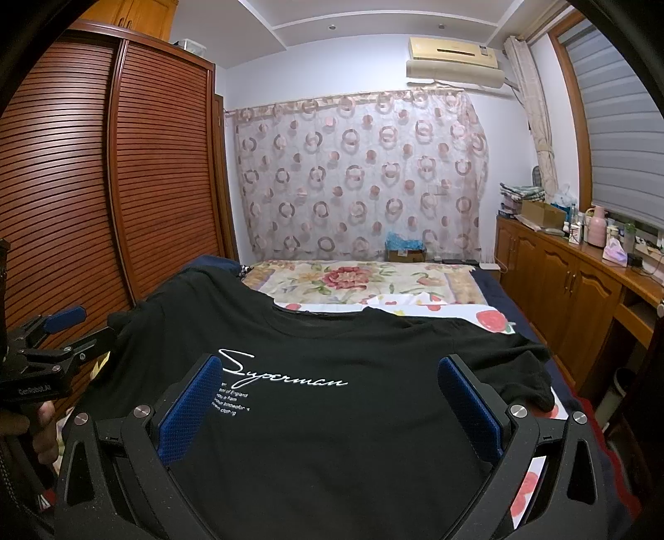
Prompt: What's the length of the vector from the quilt at (353,278) to the bed sheet at (494,322)?
(A) 39.0 inches
(B) 9.4 inches
(C) 4.6 inches
(D) 19.2 inches
Response: (A)

Prompt: What's the length of the vector from point (456,190) to point (355,122)?
(A) 9.0 inches
(B) 24.2 inches
(C) 14.8 inches
(D) 39.6 inches
Response: (D)

Prompt: What's the length of the vector from point (315,214) to point (503,302)?
(A) 65.7 inches
(B) 143.4 inches
Response: (A)

Prompt: What's the length of the vector from point (182,141) to point (392,484)?
(A) 30.1 inches
(B) 106.0 inches
(C) 16.0 inches
(D) 56.5 inches
Response: (D)

Prompt: Quick one: depth of the bed sheet at (494,322)?
(A) 3.8 inches
(B) 7.6 inches
(C) 15.3 inches
(D) 1.9 inches
Response: (C)

Prompt: Distance of the quilt at (353,278) from the lens?
(A) 87.3 inches
(B) 53.5 inches
Response: (B)

Prompt: Give me the range from the camera to point (355,122).
(A) 24.1 inches
(B) 49.8 inches
(C) 34.7 inches
(D) 71.7 inches
Response: (D)

